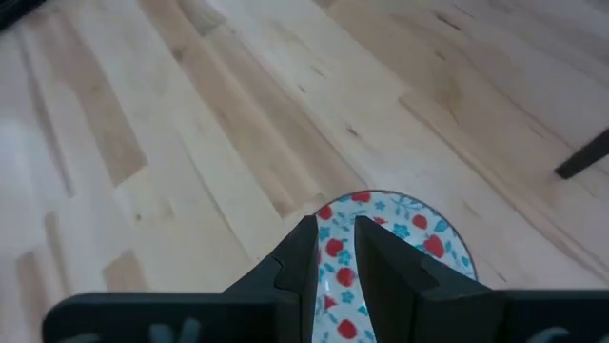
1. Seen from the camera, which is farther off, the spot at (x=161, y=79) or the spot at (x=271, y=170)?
the spot at (x=161, y=79)
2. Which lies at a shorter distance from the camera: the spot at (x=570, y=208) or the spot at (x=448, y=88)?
the spot at (x=570, y=208)
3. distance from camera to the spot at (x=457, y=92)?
approximately 29cm
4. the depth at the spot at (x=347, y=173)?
approximately 28cm
